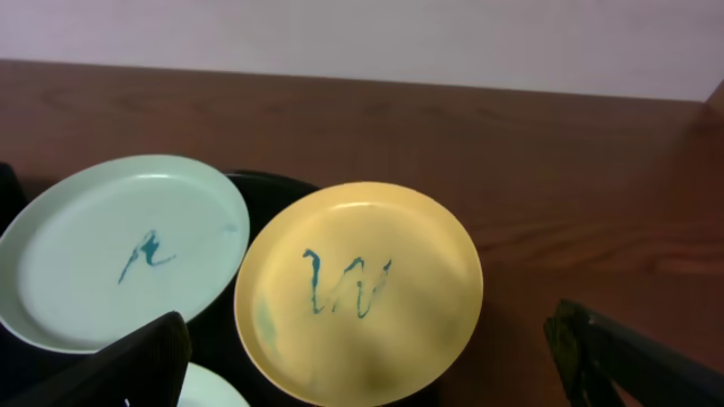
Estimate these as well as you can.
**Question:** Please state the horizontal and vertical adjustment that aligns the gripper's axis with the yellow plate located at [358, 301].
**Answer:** 0.001 m to the left, then 0.115 m down

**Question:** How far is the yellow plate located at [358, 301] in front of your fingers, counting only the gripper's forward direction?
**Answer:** ~0.153 m

